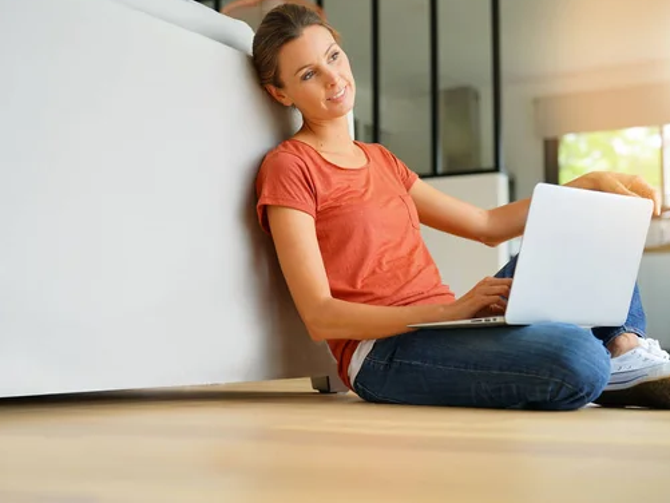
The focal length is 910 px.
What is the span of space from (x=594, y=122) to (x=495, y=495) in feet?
23.5

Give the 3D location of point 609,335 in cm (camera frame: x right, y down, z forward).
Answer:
(50, 15, 167)

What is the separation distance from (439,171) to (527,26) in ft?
7.86

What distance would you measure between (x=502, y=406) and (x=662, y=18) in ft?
18.3

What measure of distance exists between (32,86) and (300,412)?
0.66m

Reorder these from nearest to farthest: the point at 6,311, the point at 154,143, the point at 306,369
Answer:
the point at 6,311 < the point at 154,143 < the point at 306,369

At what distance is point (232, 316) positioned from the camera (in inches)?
68.6

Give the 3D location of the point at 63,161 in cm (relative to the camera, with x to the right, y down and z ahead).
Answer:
(-43, -14, 142)

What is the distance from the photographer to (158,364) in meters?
1.60

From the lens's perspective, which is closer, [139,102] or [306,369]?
[139,102]

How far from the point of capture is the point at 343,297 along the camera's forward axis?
1692 mm

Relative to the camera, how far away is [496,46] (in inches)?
169

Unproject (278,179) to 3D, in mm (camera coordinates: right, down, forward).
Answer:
(-104, -133, 1684)

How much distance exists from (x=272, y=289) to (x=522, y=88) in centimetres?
613

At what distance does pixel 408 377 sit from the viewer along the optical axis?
1.60m

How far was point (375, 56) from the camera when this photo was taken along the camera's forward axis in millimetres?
4679

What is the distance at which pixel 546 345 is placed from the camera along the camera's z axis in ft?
4.85

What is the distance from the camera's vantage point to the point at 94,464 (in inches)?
32.7

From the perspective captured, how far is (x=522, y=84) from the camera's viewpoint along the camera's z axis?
7.53 meters

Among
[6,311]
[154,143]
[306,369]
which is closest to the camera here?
[6,311]

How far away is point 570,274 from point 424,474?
2.67 ft

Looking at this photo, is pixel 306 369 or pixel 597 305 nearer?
pixel 597 305
